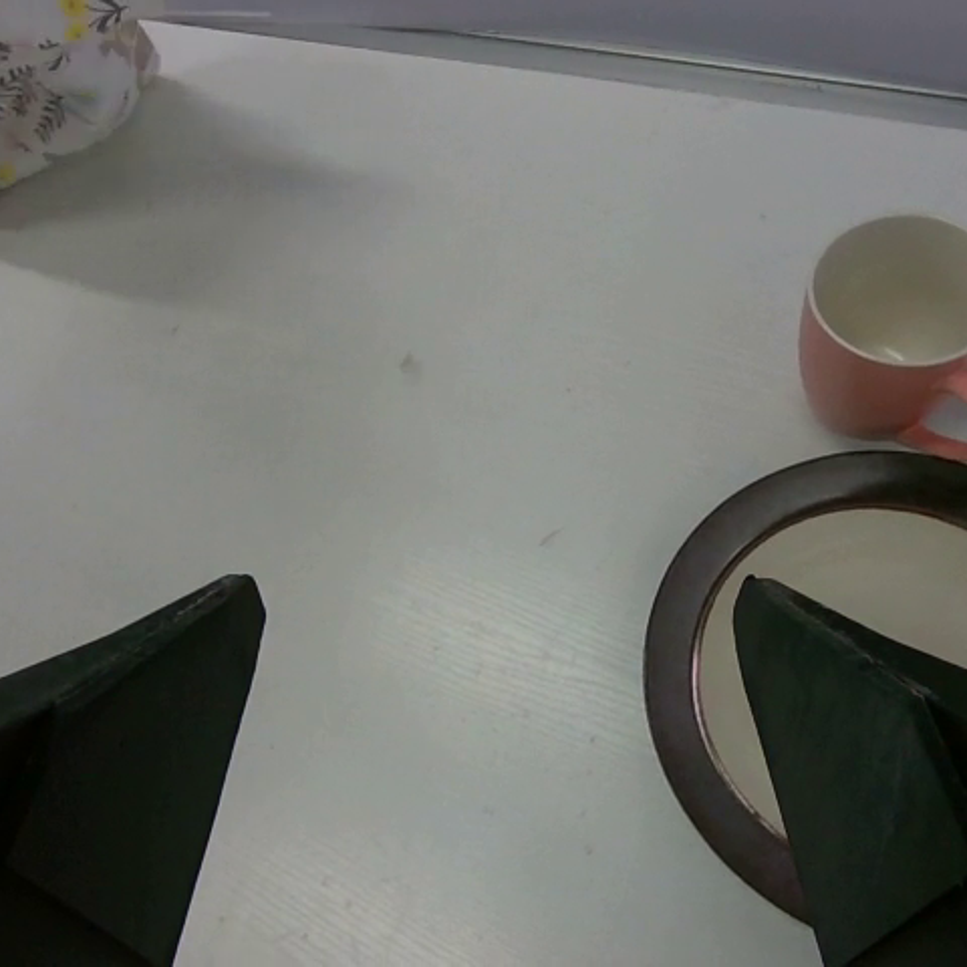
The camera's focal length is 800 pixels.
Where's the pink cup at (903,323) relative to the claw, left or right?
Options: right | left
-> right
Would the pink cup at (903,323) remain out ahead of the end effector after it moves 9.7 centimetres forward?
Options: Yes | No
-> Yes
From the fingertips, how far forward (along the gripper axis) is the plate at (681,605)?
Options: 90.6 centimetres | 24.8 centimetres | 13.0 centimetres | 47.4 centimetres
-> 13.0 centimetres
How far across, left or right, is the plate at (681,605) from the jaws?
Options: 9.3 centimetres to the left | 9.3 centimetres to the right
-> 9.3 centimetres to the right
